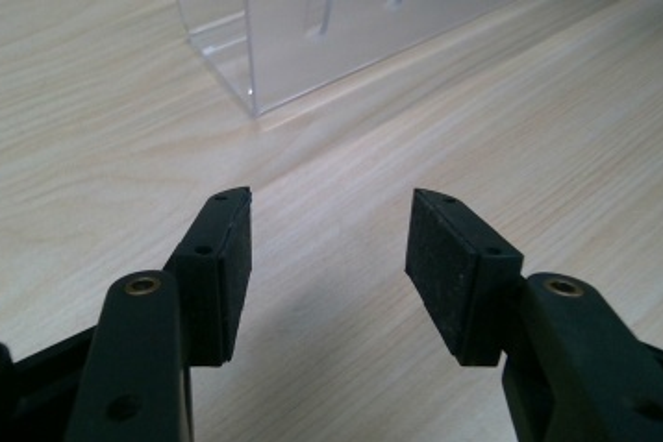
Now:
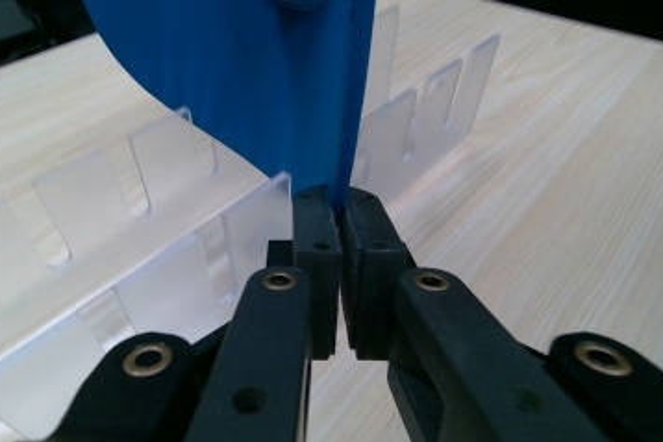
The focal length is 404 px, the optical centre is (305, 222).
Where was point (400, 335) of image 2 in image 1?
on the gripper
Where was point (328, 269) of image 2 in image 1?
on the gripper
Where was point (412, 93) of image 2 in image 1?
out of view
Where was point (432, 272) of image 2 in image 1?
on the gripper
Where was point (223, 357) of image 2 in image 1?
on the gripper
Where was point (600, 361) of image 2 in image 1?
on the gripper
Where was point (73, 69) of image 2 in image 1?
out of view
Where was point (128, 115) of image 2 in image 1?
out of view
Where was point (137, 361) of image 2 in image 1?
on the gripper
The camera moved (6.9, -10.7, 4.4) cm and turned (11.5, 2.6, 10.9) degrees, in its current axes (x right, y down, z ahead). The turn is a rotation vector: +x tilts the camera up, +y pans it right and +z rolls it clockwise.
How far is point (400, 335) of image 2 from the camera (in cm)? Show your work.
In image 1: it moves with the camera, so can't triangulate
Depth by eye ≈ 8.1 cm
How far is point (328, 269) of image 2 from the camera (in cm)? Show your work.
In image 1: it moves with the camera, so can't triangulate
Depth by eye ≈ 8.2 cm
